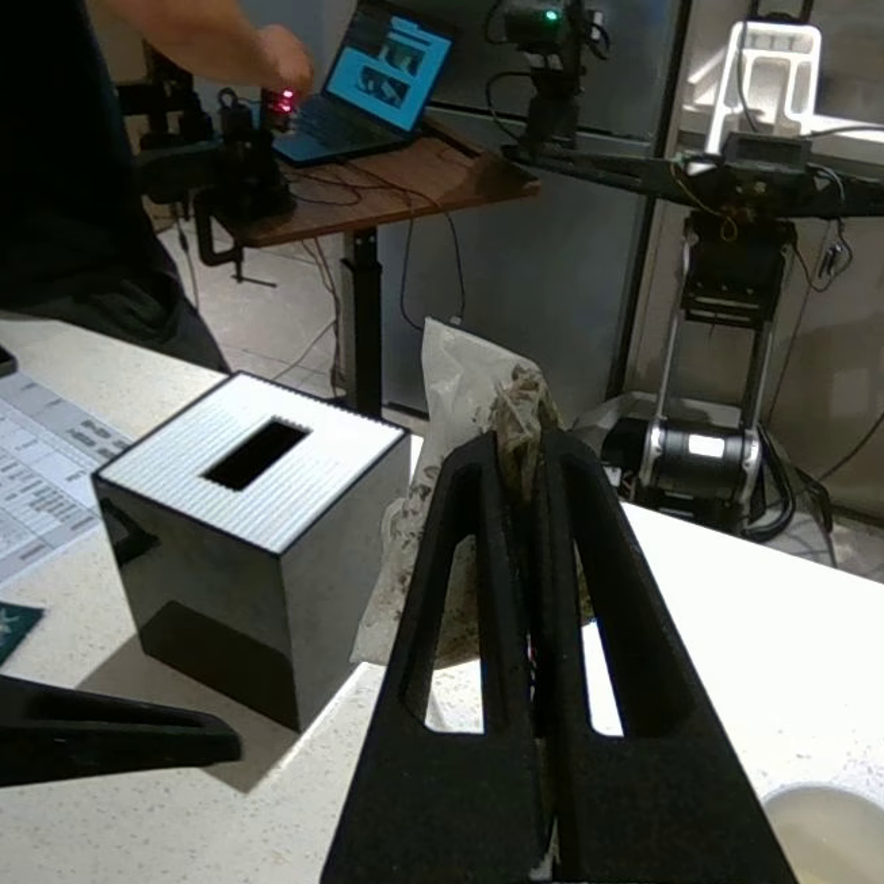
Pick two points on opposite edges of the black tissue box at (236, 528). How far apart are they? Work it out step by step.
Real size ≈ 19.8 cm
Edge pixels: (187, 676), (284, 386)
Size in pixels = √((284 − 187)² + (676 − 386)²) = 306 px
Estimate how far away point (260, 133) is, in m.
1.234
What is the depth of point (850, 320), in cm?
155.2
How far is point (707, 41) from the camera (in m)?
1.497
